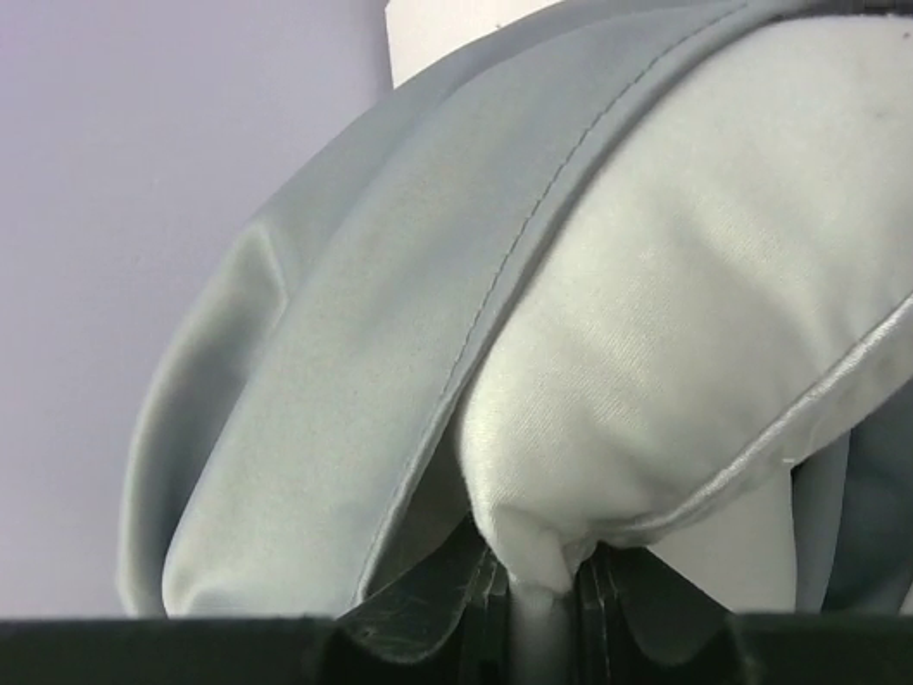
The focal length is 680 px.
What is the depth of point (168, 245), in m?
0.717
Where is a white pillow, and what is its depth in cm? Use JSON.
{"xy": [834, 199], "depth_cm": 9.7}
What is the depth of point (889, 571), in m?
0.247
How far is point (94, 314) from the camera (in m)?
0.688
